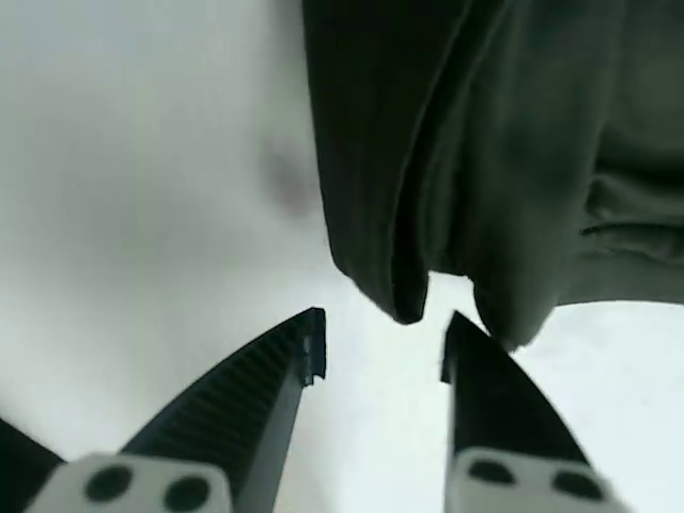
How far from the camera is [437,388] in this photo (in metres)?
0.167

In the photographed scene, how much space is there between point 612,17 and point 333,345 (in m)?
0.118

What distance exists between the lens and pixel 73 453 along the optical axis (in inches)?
7.36

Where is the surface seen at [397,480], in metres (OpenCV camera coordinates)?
(0.017, 0.088, 0.190)

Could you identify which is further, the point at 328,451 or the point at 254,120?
the point at 328,451

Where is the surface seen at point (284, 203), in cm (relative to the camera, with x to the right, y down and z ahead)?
(-1.9, -1.5, 13.5)

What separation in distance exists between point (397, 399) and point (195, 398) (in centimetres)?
9.0

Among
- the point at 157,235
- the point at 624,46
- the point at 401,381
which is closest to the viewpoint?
the point at 624,46

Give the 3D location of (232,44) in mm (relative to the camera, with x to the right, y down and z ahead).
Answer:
(-29, -51, 116)

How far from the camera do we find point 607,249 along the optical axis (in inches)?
5.48

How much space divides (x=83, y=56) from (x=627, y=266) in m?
0.156

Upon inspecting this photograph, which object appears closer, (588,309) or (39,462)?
(588,309)

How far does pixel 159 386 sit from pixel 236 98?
0.105 meters

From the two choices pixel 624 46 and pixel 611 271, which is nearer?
pixel 624 46

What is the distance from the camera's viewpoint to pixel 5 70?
12.0 cm

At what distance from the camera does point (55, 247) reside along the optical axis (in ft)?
0.473

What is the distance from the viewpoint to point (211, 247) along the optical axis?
143 millimetres

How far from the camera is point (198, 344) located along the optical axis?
6.32 inches

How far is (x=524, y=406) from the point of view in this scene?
0.305 feet

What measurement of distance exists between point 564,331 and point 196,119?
0.126 metres

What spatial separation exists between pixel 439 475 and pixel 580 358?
72 millimetres

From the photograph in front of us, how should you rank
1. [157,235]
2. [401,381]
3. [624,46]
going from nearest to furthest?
[624,46] < [157,235] < [401,381]

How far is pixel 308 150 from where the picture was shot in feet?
0.419
